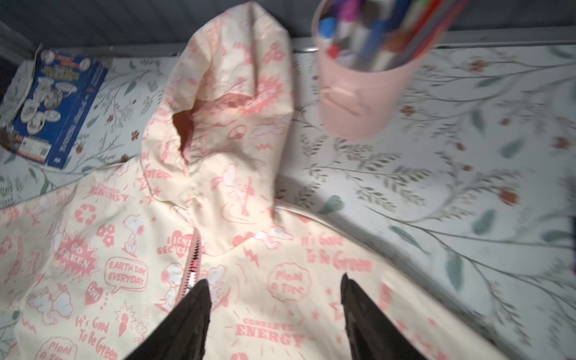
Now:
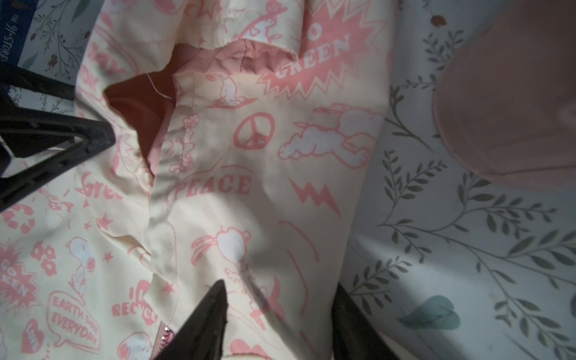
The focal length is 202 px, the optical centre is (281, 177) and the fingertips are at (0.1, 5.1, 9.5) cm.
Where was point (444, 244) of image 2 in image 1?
[332, 171]
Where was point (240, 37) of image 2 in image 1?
[227, 92]
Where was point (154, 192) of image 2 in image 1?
[190, 162]
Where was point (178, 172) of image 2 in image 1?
[200, 154]
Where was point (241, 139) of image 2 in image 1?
[231, 137]
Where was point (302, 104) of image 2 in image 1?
[258, 117]
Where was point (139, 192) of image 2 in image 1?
[178, 170]
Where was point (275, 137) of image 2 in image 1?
[247, 132]
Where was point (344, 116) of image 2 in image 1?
[276, 118]
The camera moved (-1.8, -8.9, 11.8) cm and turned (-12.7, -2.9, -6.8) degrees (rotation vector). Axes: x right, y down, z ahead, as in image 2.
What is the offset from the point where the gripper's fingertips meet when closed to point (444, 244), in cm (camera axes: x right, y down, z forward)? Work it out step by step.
In image 1: (332, 171)
Lens distortion: small
Corrected for the turn = (332, 171) rotated by (12.7, 2.9, 6.8) degrees = (348, 132)
Parallax in y = 132 − 244 = -112 px
Pixels from centre = 132 − 177 = -45 px
Depth = (focal length × move down − pixels from centre × move ahead) / parallax = (202 × (-8.9) − (-45) × 11.8) / (-112) = (-1797.8 − (-531)) / (-112) = -1266.8 / (-112) = 11.3 cm
Right of the camera ≈ 9.1 cm
Down from the camera ≈ 3.5 cm
Offset = (right, down, depth) − fingertips = (9.1, 3.5, 11.3) − (0.1, 5.1, 9.5) = (9.0, -1.6, 1.8) cm
Between the fingers? no
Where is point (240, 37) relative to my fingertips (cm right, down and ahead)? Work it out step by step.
In image 1: (227, 92)
Lens distortion: small
Corrected for the turn = (227, 92) rotated by (12.7, 2.9, 6.8) degrees = (246, 28)
Parallax in y = 28 − 37 = -9 px, too small to triangulate
Depth ≈ 11.3 cm
Right of the camera ≈ -2.3 cm
Down from the camera ≈ -7.3 cm
Offset = (right, down, depth) − fingertips = (-2.3, -7.3, 11.3) − (0.1, 5.1, 9.5) = (-2.4, -12.4, 1.8) cm
Between the fingers? no
